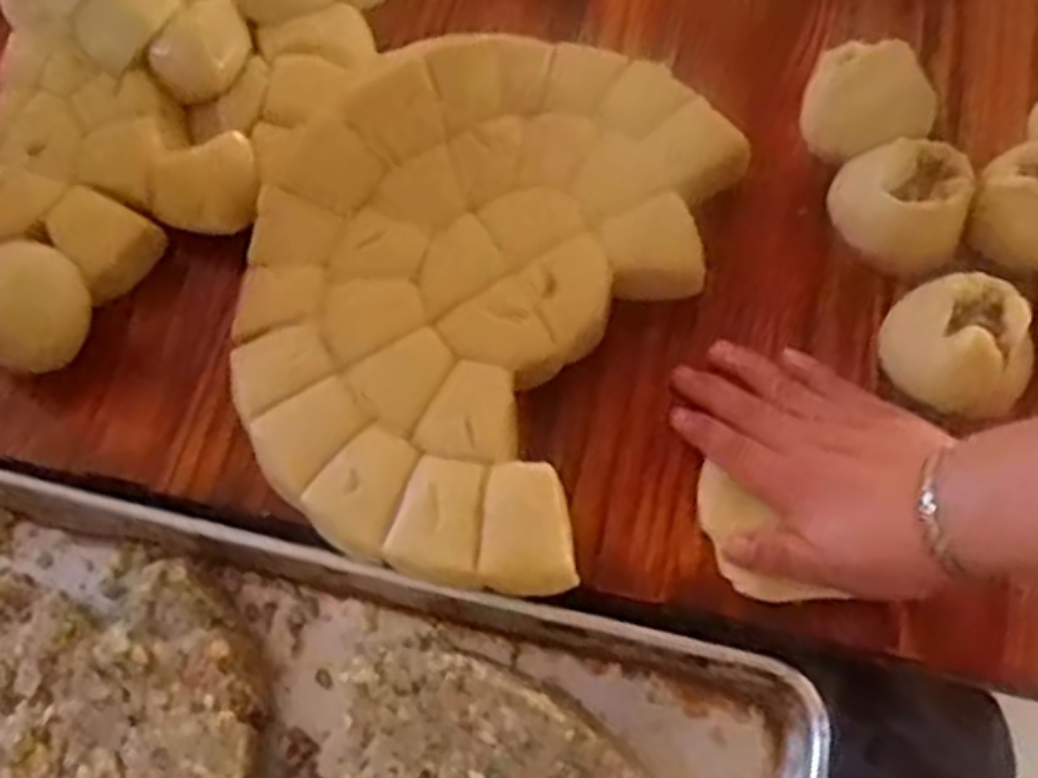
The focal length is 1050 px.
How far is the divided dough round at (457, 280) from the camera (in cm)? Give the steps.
Edges: (560, 42), (361, 560)
True size ≈ 31.6 cm
Size in pixels = √((560 − 361)² + (560 − 42)²) = 555 px
Distance from the camera = focal length × true size / size in pixels = 1050 × 31.6 / 555 = 59.8 cm
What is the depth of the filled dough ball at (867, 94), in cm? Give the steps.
Edges: (801, 101), (937, 101)
True size ≈ 8.1 cm
Size in pixels = 937 − 801 = 136 px
Distance from the camera = focal length × true size / size in pixels = 1050 × 8.1 / 136 = 62.5 cm
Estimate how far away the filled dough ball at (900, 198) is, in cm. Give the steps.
Edges: (825, 198), (972, 198)
True size ≈ 8.4 cm
Size in pixels = 972 − 825 = 147 px
Distance from the camera = focal length × true size / size in pixels = 1050 × 8.4 / 147 = 60.0 cm
